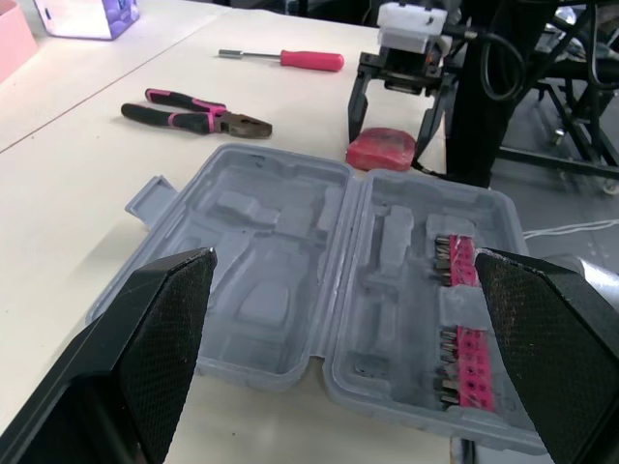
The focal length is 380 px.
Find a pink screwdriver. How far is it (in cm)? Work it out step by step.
Pixel: (308, 60)
Endpoints: (220, 51), (344, 63)
Apparent size = sqrt((344 - 220)^2 + (63 - 51)^2) = 125 px
Real size: about 18.0 cm
Distance from the camera = focal length * real size / apparent size = 380 * 18.0 / 125 = 54.7 cm
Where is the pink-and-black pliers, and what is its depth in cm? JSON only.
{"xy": [209, 116], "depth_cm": 37.8}
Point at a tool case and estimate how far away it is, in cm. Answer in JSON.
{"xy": [325, 275], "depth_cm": 23.5}
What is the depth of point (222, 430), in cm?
18.0
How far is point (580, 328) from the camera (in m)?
0.063
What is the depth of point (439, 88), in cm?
35.2
